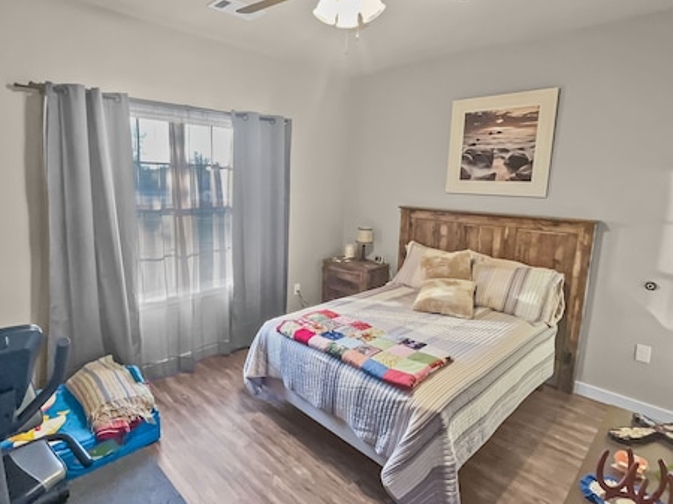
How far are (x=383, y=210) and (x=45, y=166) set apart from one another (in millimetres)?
2860

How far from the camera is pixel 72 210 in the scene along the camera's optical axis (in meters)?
2.28

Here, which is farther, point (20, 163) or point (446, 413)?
point (20, 163)

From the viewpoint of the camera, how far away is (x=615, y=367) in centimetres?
291

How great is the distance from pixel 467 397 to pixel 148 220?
7.70ft

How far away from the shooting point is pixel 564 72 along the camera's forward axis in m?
2.89

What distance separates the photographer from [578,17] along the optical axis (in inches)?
102

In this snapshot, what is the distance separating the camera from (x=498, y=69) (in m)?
3.15

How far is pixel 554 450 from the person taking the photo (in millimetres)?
2384

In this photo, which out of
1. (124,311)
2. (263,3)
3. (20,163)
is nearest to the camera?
(263,3)

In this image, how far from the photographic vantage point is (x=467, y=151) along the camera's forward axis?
3367 millimetres

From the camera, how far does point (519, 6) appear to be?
2.43 meters

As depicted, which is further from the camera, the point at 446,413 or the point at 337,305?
the point at 337,305

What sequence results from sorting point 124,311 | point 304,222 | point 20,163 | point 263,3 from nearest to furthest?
point 263,3
point 20,163
point 124,311
point 304,222

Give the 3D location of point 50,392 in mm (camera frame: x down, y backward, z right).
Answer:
(414, -1089, -850)

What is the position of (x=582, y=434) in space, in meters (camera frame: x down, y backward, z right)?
(1.10, -2.56, 1.48)

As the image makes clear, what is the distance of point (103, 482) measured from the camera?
1908 millimetres

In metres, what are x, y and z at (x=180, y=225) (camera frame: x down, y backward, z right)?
(-0.21, -2.90, -1.22)

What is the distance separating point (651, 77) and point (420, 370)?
238cm

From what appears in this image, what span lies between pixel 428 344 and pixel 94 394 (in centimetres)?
196

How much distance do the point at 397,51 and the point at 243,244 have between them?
207 centimetres

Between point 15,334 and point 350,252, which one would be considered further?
point 350,252

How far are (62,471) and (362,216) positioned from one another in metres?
3.24
